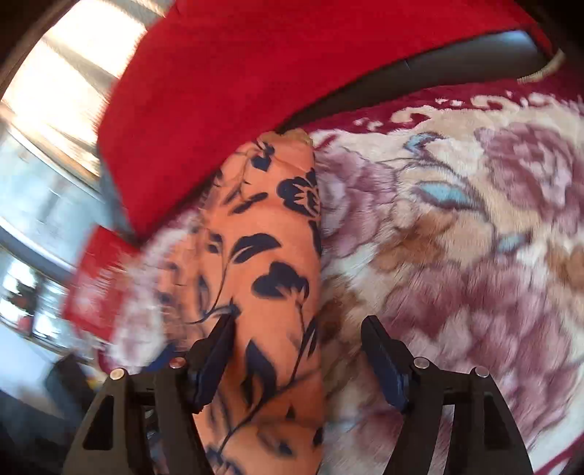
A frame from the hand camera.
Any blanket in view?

Yes.

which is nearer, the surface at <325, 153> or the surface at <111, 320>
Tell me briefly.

Looks like the surface at <325, 153>.

